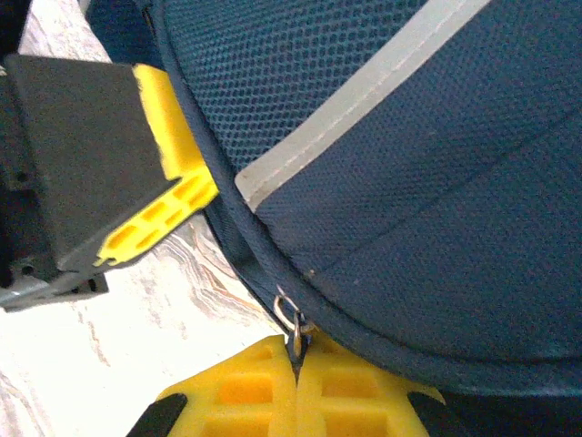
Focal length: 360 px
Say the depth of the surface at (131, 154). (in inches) 3.3 in
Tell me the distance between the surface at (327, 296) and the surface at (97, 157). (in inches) 2.4 in
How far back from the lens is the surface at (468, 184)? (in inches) 2.5 in
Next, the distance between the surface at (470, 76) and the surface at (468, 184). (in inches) 0.7 in
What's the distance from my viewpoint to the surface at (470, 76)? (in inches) 2.4 in
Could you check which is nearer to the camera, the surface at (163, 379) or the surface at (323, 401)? the surface at (323, 401)
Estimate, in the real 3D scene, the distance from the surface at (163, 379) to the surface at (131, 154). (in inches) 6.9 in
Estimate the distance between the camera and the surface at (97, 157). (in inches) 3.2 in
